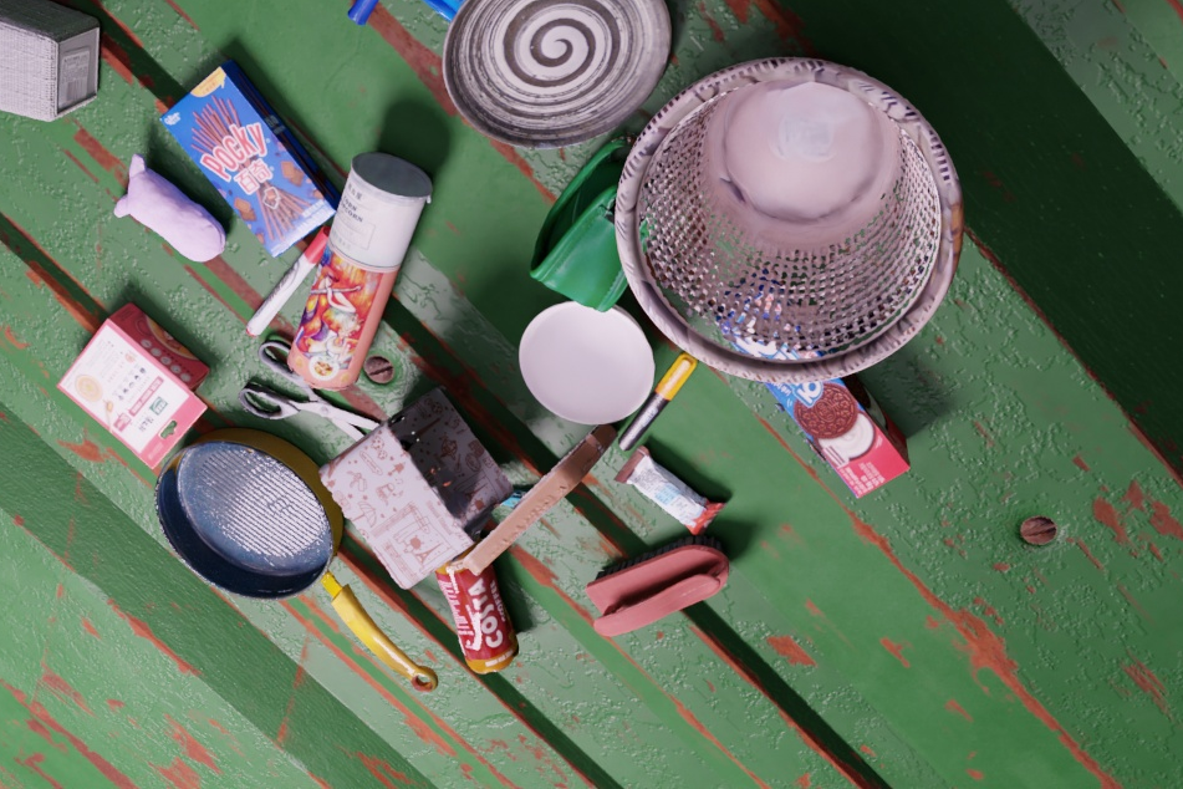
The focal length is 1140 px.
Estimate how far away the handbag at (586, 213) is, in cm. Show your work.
Edge pixels: (610, 140), (603, 312)
True span across the view ≈ 13.7 cm
Apparent span = √((610 − 603)² + (312 − 140)²) = 172 px
Depth = focal length × true span ÷ apparent span = 1140 × 13.7 ÷ 172 = 90.8 cm
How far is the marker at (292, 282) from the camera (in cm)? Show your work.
Edge pixels: (329, 231), (248, 335)
True span across the view ≈ 12.3 cm
Apparent span = √((329 − 248)² + (335 − 231)²) = 132 px
Depth = focal length × true span ÷ apparent span = 1140 × 12.3 ÷ 132 = 106.2 cm
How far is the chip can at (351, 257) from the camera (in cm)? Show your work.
Edge pixels: (399, 157), (322, 388)
True span across the view ≈ 21.6 cm
Apparent span = √((399 − 322)² + (388 − 157)²) = 243 px
Depth = focal length × true span ÷ apparent span = 1140 × 21.6 ÷ 243 = 101.3 cm
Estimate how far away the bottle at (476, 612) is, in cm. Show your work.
Edge pixels: (449, 566), (486, 674)
True span across the view ≈ 11.5 cm
Apparent span = √((486 − 449)² + (674 − 566)²) = 114 px
Depth = focal length × true span ÷ apparent span = 1140 × 11.5 ÷ 114 = 115.0 cm
